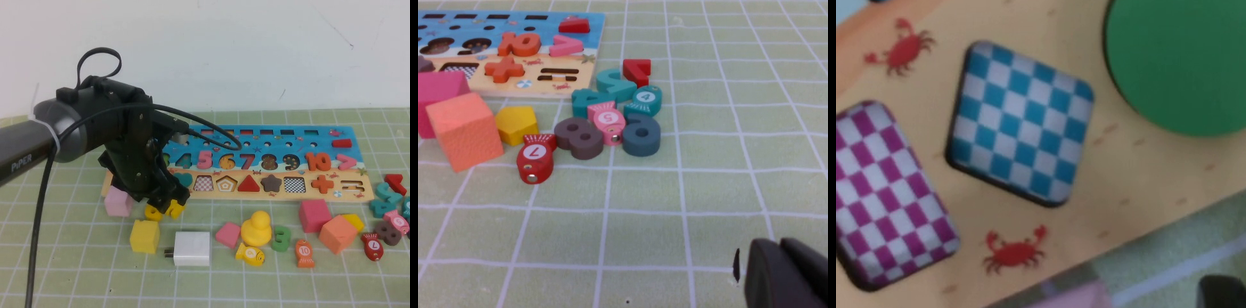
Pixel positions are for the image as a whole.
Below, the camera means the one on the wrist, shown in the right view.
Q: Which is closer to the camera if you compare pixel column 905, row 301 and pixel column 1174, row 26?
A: Pixel column 1174, row 26
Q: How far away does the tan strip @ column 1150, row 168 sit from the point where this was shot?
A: 12.9 centimeters
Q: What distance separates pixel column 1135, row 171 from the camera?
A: 13.0 centimeters
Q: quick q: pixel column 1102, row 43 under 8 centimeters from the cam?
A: Nope
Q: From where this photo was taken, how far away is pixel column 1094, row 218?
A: 13.3 centimeters
